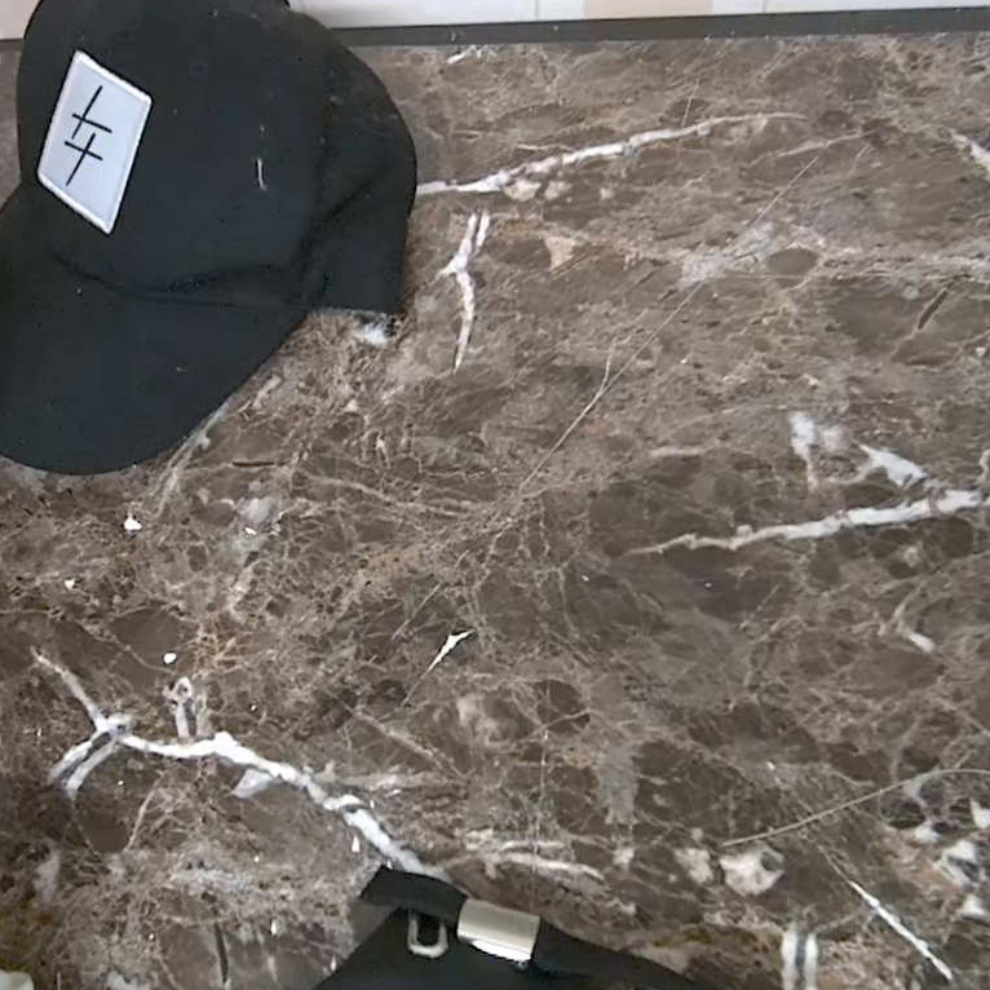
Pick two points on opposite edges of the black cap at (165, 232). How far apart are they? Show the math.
Real size: about 15.2 cm
Edge pixels: (24, 181), (388, 313)
Size in the image = sqrt((388 - 24)^2 + (313 - 181)^2) = 387 px
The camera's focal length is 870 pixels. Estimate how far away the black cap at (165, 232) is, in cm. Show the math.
Distance from the camera = focal length * real size / size in the image = 870 * 15.2 / 387 = 34.2 cm
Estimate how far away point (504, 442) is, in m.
0.314
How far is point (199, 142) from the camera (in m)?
0.323
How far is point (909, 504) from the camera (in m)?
0.274
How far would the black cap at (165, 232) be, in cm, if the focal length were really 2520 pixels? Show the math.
Distance from the camera = focal length * real size / size in the image = 2520 * 15.2 / 387 = 99.0 cm
